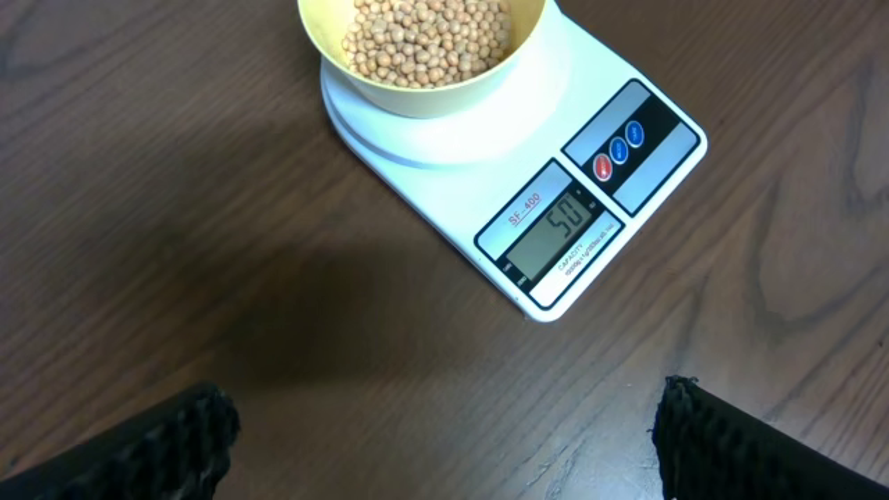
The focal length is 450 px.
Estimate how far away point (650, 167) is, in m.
0.259
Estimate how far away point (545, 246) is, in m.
0.244
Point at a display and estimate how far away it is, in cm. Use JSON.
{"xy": [566, 220], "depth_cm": 24.8}
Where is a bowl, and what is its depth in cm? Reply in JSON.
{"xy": [461, 95], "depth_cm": 20.8}
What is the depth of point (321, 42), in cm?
20.2
